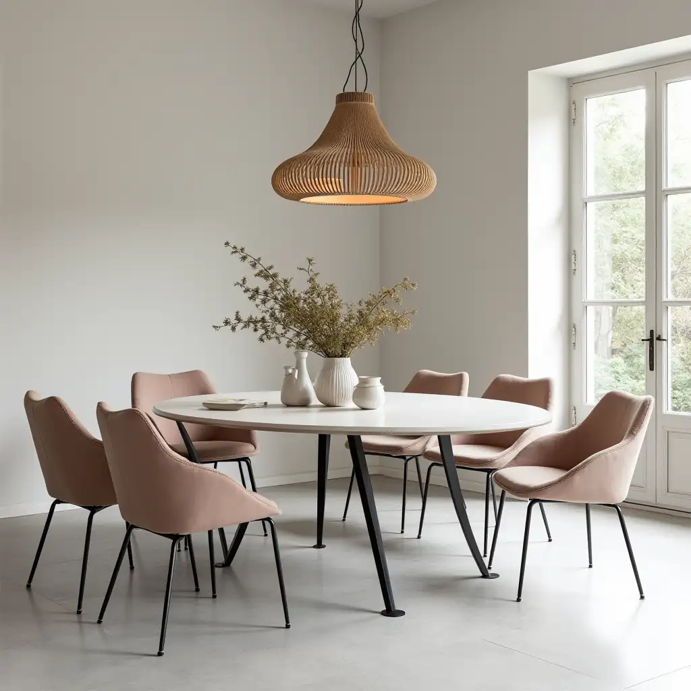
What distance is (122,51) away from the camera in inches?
221

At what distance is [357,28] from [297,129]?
3.44 feet

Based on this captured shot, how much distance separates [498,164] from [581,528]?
8.09 ft

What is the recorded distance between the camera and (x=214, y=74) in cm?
602

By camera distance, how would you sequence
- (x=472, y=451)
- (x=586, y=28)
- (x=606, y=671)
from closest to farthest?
(x=606, y=671) < (x=472, y=451) < (x=586, y=28)

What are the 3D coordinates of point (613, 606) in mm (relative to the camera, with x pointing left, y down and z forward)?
(-1078, 1051, 3604)

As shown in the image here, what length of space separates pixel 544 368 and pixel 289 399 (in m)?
2.29

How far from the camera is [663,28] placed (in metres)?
4.99

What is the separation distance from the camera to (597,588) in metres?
3.84

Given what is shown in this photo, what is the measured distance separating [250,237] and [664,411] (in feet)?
9.64

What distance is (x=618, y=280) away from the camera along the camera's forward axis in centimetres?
563

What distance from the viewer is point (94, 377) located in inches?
219

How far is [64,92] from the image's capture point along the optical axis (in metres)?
5.42

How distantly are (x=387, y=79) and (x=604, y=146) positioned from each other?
1.87 metres

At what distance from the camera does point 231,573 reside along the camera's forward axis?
4090 millimetres

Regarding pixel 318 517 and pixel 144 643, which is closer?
pixel 144 643

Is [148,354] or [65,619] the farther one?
[148,354]

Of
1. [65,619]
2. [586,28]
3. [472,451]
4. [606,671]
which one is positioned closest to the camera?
[606,671]

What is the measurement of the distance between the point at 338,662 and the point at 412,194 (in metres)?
2.07

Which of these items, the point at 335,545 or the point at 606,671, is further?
the point at 335,545

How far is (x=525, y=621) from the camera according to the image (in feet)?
11.3

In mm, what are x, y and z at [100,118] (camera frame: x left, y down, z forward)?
(1520, -1407, 5555)

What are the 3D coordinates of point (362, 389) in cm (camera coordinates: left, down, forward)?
(-7, 19, 392)
